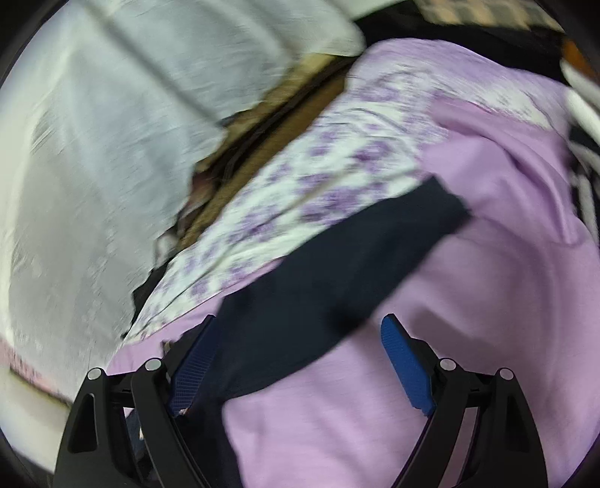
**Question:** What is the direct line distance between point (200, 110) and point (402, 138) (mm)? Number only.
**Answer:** 391

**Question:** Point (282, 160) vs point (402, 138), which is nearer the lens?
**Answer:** point (402, 138)

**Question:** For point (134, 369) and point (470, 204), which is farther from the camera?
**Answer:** point (134, 369)

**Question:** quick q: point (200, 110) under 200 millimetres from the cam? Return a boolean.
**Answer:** False

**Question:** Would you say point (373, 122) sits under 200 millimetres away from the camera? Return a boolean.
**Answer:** False

